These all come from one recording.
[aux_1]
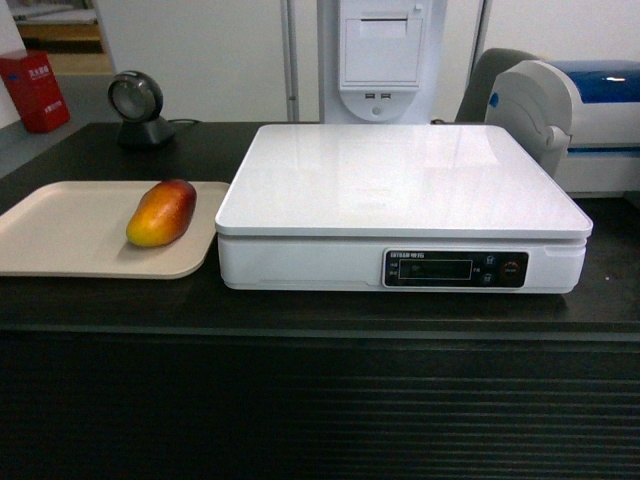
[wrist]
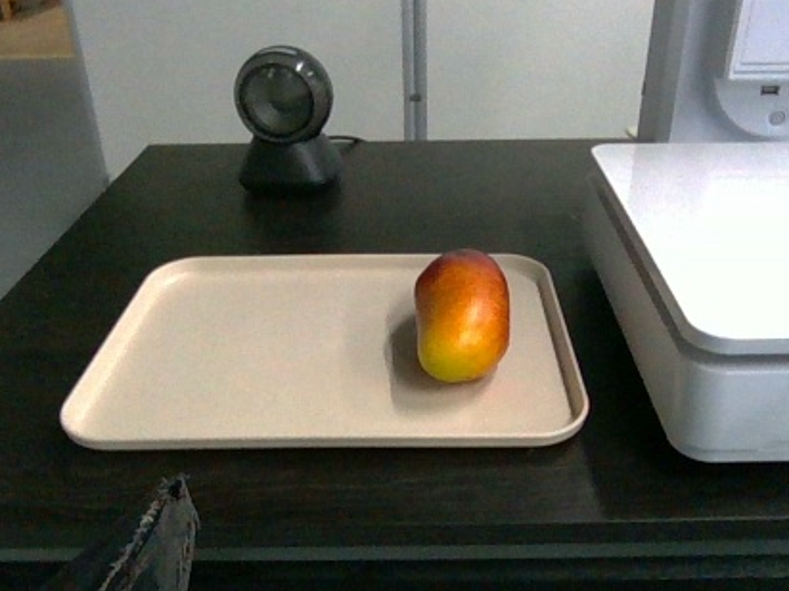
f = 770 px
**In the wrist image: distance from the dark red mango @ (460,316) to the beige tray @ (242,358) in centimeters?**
~15.1 cm

